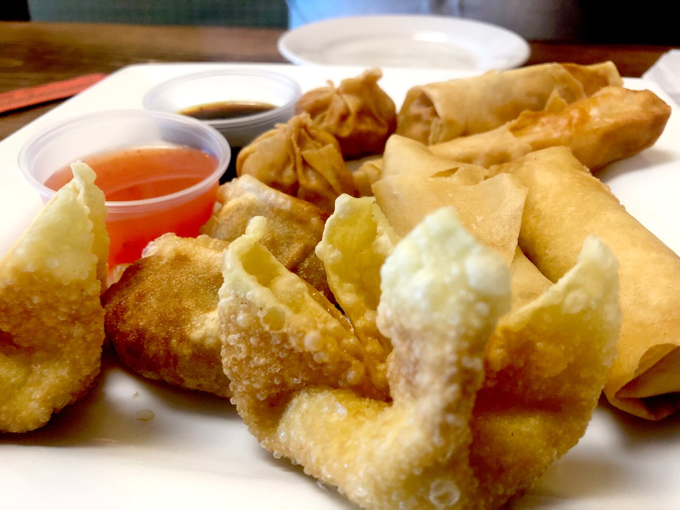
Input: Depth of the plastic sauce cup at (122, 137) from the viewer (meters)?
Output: 0.282
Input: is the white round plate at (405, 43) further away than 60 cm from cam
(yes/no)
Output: no
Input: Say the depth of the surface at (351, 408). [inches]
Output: 6.7
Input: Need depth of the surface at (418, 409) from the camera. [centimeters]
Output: 15.3
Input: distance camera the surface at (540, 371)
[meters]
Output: 0.164
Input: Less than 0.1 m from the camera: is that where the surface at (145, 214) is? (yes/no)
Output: no
